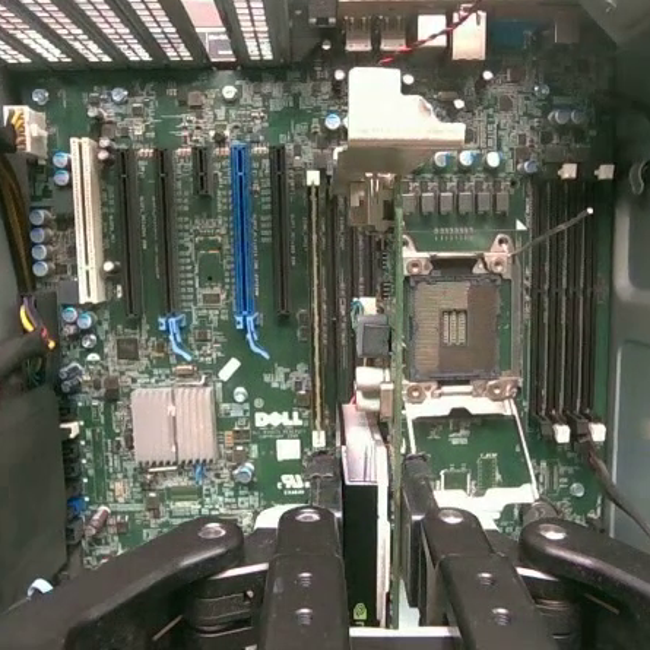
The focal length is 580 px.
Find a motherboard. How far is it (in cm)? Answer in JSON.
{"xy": [227, 288], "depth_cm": 31.7}
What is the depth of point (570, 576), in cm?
9.6
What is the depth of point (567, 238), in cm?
32.2
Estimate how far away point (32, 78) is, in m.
0.302
